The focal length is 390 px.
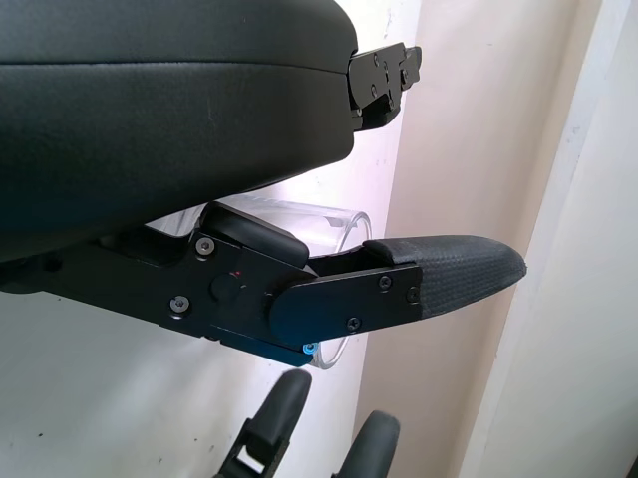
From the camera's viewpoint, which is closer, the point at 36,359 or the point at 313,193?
the point at 36,359

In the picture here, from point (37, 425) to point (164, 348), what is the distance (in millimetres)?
53

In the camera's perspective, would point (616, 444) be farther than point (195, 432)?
Yes

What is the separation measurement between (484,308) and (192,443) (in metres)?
0.609

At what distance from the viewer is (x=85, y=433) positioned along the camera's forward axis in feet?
0.454

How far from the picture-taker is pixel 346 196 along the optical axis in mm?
369

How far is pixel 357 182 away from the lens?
402 millimetres

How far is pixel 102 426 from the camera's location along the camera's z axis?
14.5cm

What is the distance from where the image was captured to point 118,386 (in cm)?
14.8

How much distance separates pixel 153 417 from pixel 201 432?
0.169 feet

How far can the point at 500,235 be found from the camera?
634 millimetres

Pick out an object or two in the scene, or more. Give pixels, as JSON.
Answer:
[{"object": "cup", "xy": [324, 224]}]

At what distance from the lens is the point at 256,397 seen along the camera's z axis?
0.883 feet

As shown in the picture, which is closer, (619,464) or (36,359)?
(36,359)

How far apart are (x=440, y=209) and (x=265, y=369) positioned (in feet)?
1.550

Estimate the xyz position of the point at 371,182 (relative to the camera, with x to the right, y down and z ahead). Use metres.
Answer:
(0.063, -0.063, 0.460)

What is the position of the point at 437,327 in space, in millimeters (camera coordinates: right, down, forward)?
(225, 171, 739)

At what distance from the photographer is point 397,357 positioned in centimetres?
77.5
